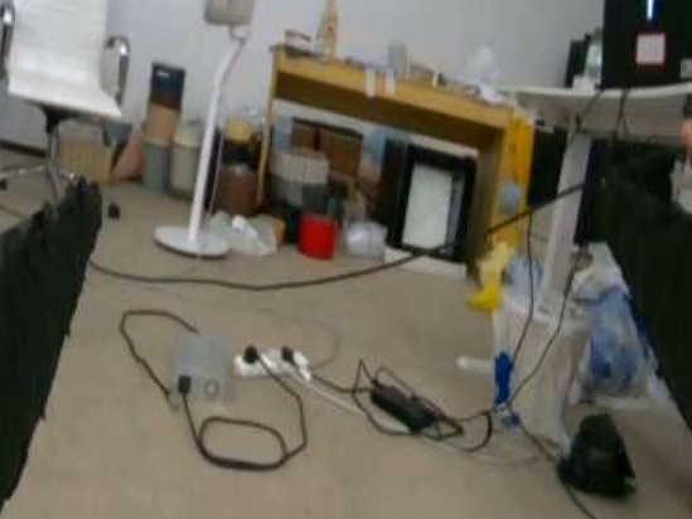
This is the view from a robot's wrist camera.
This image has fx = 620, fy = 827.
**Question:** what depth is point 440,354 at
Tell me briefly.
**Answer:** Point 440,354 appears at a camera distance of 219 cm.

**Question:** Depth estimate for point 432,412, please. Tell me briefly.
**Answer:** Point 432,412 has a depth from the camera of 164 cm.

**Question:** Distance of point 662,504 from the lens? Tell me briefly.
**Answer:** The camera depth at point 662,504 is 157 cm.

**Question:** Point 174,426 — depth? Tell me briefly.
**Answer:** The camera is separated from point 174,426 by 130 cm.

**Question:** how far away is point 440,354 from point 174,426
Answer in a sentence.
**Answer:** The direct distance between point 174,426 and point 440,354 works out to 112 cm.

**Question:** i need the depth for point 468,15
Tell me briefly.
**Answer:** The picture puts point 468,15 at a depth of 446 cm.

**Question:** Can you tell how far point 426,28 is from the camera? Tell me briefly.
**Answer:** The camera's distance to point 426,28 comes out to 441 cm.

